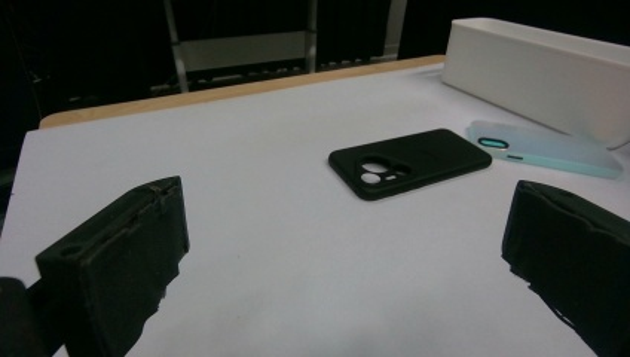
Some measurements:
Query: How far away does the iridescent phone case at (546, 150) sit from the point where this was shot? Report lengths in cm.
Result: about 36.3 centimeters
Query: How far away does the long white bin at (535, 70) sit from the point where this was shot? Report lengths in cm.
Result: about 41.0 centimeters
Query: How far away does the point at (297, 115) sit from the point where this was shot? Report lengths in cm.
Result: about 42.2 centimeters
Query: How far away does the black phone case at (410, 161) sit from the point where this was shot? Report lengths in cm.
Result: about 32.3 centimeters
Query: How far away does the point at (569, 52) sit from the point where this was shot? Report lengths in cm.
Result: about 37.4 centimeters
Query: How far away does the point at (283, 97) sit from the point where this was shot? Report lengths in cm.
Result: about 47.0 centimeters
Query: please estimate depth for the point at (571, 271)
Report lengths in cm.
Result: about 7.3 centimeters
